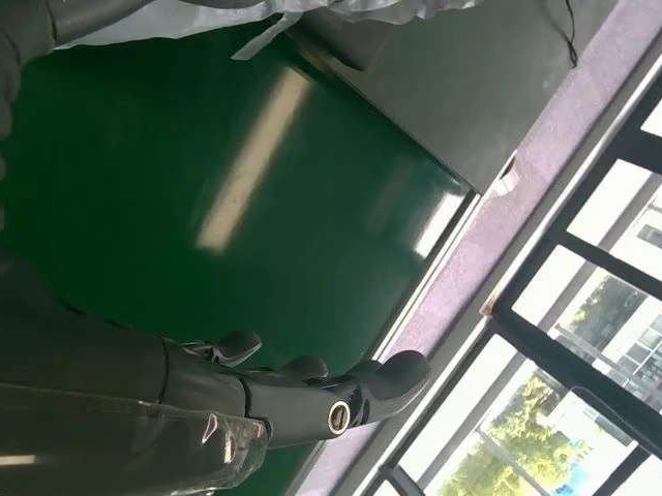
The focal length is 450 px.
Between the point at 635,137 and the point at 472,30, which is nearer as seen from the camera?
the point at 472,30

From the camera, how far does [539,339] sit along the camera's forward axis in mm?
2653

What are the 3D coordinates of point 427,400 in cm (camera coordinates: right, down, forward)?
(57.4, 91.1, 267.1)

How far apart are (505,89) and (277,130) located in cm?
29.2

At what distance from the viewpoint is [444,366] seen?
260.7 centimetres

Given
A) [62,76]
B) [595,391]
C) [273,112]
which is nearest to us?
[62,76]

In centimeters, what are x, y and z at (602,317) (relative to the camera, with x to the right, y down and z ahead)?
(152.3, 39.3, 255.7)

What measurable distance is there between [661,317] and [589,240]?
1.761 ft

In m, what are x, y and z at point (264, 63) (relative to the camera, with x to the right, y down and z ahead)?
(-0.054, -0.150, 0.359)

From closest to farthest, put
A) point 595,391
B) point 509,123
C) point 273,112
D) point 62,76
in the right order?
point 62,76, point 273,112, point 509,123, point 595,391

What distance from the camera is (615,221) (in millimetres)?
2598

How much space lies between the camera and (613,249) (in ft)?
8.471

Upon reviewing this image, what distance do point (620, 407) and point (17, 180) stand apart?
109.48 inches

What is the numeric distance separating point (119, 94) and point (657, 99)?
9.944 feet

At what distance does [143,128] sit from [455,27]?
0.302 m

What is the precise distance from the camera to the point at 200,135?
0.358 metres

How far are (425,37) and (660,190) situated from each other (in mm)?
2715

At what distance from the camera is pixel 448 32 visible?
0.426 meters

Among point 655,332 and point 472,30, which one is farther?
point 655,332

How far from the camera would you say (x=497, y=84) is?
1.690 feet

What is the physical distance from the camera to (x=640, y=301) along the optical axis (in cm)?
246.6

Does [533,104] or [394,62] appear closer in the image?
[394,62]

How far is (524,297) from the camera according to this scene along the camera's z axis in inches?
109.78
